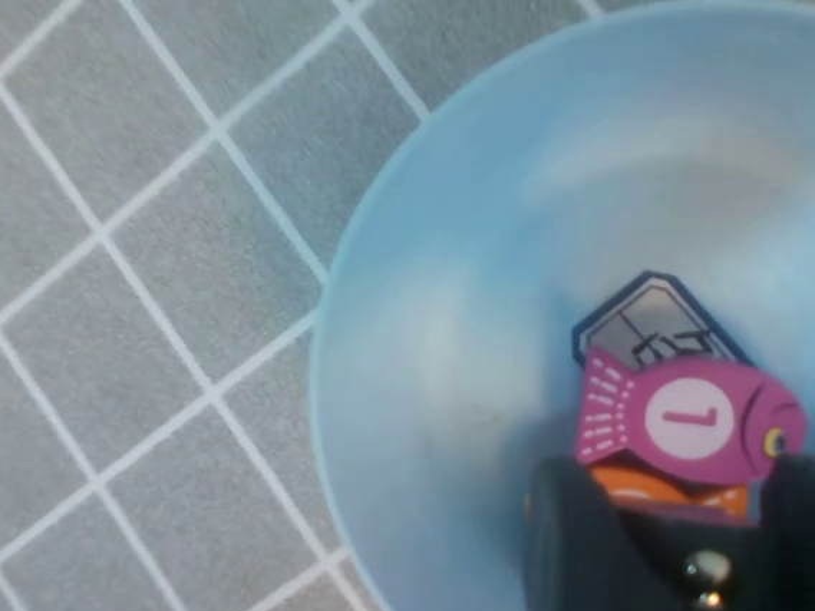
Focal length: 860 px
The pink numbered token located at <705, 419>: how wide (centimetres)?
2.3 centimetres
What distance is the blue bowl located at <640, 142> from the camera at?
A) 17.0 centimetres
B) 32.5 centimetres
A
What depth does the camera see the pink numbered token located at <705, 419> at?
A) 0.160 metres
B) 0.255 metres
A
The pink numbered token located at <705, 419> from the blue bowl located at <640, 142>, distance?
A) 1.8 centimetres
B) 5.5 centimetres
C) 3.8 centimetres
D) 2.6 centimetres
B
